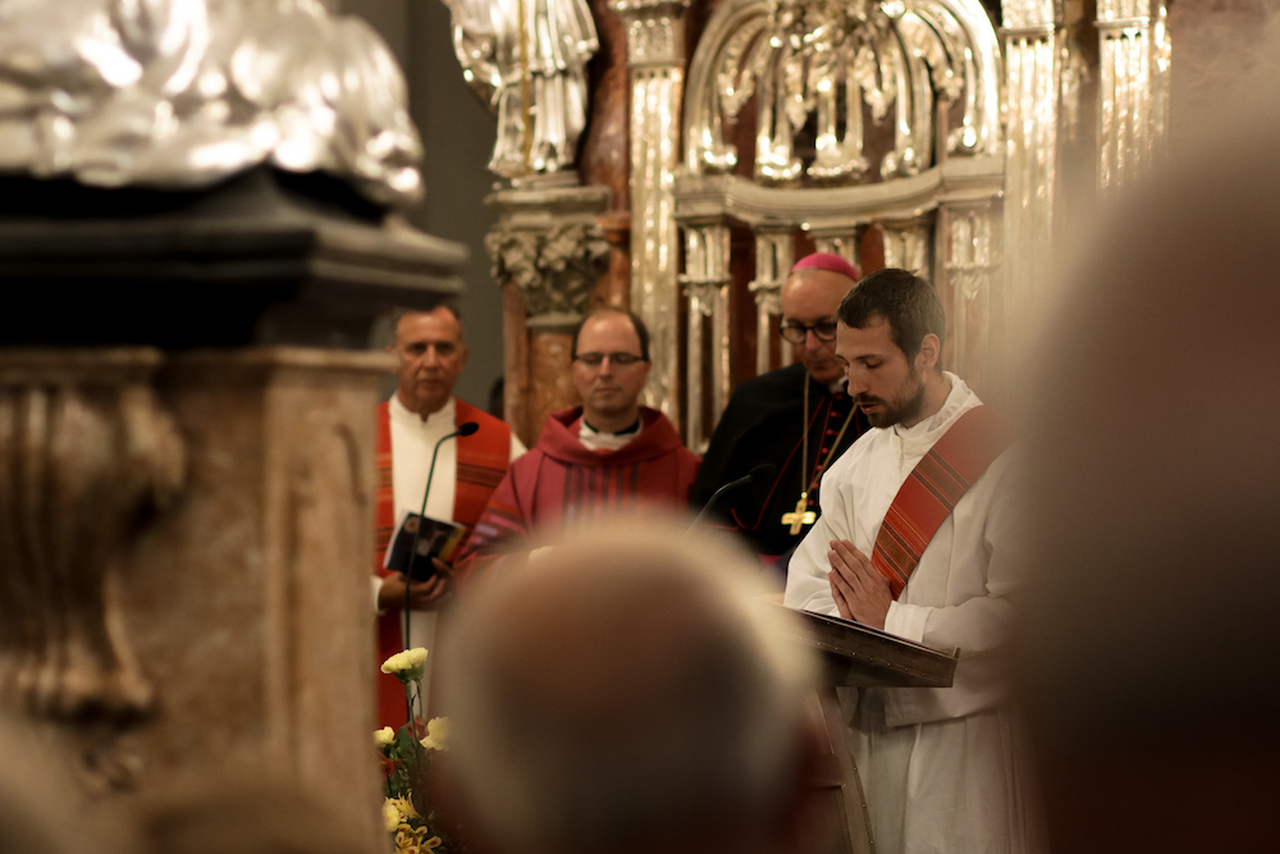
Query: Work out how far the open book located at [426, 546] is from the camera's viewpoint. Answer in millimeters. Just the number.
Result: 4883
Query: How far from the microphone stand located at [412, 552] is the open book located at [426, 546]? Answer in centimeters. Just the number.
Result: 8
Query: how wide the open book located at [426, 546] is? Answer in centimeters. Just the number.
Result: 19
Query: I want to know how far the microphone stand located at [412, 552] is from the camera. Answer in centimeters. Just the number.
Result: 481
